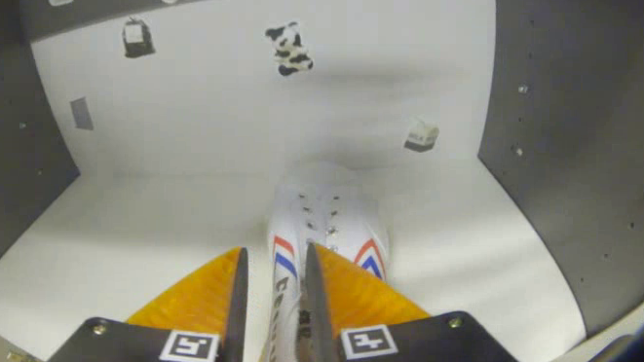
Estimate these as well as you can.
Which is the closer of the two, the surface at 126,135 or the surface at 242,312?

surface at 242,312

Which is the closer of the two, the surface at 68,139 or the surface at 241,241?

surface at 241,241

Which is the closer of the two, the surface at 44,37 or the surface at 49,128?

surface at 44,37

Depth of the surface at 508,179 from the viewer? Answer in m.

0.269

How far is the surface at 242,312 located from the surface at 508,179? Answer in m.

0.270

